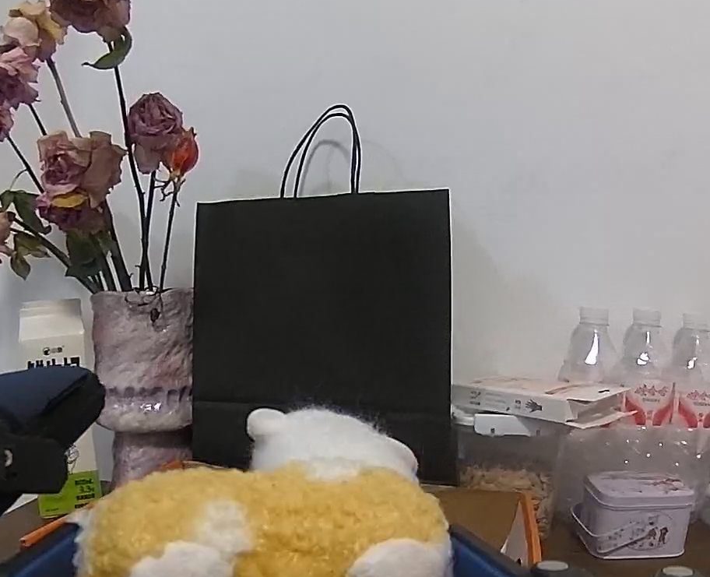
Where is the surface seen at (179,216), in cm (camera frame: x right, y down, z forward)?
(-20.6, -9.1, 66.8)

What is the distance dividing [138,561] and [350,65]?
0.637 m

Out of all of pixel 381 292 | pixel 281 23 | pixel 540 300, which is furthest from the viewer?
pixel 281 23

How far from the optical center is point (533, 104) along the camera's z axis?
60.6 centimetres

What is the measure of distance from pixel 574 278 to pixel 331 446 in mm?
510

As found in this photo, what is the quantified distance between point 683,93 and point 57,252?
2.362 feet

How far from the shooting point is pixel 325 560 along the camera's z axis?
0.090 m

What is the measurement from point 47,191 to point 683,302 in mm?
656

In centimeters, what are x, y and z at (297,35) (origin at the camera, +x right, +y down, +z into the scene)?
(-5.8, -30.8, 65.2)

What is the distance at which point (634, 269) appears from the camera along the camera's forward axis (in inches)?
23.05

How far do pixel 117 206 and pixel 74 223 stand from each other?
0.146m

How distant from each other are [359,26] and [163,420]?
498 mm

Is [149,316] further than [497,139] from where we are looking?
No

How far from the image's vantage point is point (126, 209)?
25.07 inches

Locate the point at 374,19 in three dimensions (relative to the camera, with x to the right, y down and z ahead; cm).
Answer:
(3.2, -32.1, 63.7)

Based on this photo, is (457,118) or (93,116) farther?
(93,116)

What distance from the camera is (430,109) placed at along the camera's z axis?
0.626 meters

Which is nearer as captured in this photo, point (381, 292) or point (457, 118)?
point (381, 292)

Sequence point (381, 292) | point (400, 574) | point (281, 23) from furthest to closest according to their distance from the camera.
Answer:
point (281, 23) > point (381, 292) > point (400, 574)

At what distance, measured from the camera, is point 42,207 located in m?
0.477

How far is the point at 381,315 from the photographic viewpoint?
1.697 feet

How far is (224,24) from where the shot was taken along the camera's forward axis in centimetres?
66.7

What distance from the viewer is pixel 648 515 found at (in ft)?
1.476
